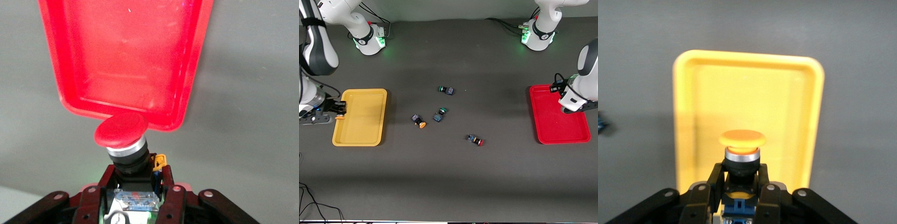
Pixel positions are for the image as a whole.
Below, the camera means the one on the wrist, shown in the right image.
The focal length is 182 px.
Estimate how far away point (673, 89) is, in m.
0.353
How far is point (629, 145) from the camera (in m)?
0.379
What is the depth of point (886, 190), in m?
0.409
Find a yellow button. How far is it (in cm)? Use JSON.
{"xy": [742, 139], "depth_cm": 14.3}
